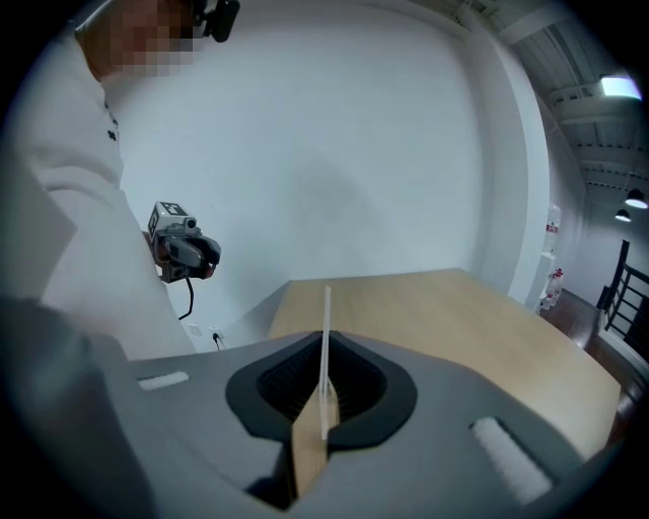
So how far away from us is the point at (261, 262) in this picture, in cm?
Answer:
69.8
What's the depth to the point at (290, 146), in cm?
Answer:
55.4
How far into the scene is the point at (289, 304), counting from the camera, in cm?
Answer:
55.7
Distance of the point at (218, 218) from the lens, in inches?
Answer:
24.7
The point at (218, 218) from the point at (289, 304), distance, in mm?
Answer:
521
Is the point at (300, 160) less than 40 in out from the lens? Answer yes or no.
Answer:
yes
